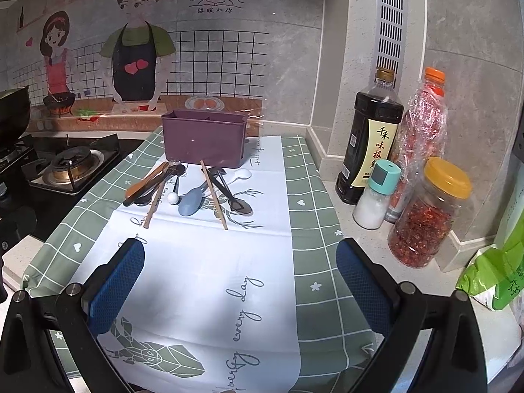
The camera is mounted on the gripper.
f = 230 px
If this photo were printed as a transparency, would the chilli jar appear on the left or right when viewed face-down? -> Left.
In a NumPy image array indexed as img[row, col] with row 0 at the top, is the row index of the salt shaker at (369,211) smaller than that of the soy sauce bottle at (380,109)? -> No.
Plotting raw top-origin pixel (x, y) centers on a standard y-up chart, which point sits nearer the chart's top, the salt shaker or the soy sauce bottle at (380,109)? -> The salt shaker.
